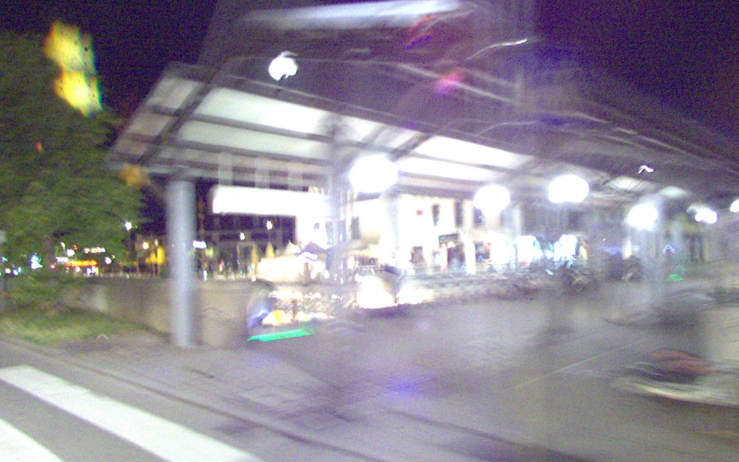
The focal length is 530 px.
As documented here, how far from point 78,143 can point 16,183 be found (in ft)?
6.46

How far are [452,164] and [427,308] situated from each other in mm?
4646

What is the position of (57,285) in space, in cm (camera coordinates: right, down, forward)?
(-716, 123, 1238)

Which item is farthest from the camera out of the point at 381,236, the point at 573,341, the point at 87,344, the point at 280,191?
the point at 381,236

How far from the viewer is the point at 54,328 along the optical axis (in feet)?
34.0

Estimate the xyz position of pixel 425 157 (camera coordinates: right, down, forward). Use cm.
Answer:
(153, -193, 1455)

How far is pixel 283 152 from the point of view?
12000 millimetres

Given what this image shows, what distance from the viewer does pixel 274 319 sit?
1157 cm

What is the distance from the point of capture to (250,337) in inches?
347

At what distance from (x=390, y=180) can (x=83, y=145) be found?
8.09 meters

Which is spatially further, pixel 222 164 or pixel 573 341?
pixel 222 164

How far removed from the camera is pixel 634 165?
760 inches

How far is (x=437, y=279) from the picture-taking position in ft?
45.6

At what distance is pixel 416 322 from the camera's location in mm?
10637

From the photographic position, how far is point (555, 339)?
8.43 metres

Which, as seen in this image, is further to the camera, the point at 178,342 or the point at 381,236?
the point at 381,236

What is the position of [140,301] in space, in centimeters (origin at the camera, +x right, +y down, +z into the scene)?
(-477, 143, 1120)

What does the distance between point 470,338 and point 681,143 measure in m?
7.73

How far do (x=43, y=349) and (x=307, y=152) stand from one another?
6475 millimetres

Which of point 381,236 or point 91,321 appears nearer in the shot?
point 91,321

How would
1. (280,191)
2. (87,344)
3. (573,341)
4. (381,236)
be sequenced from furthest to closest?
1. (381,236)
2. (280,191)
3. (87,344)
4. (573,341)

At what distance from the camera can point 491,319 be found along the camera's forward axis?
1087cm

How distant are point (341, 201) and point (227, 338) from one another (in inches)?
147
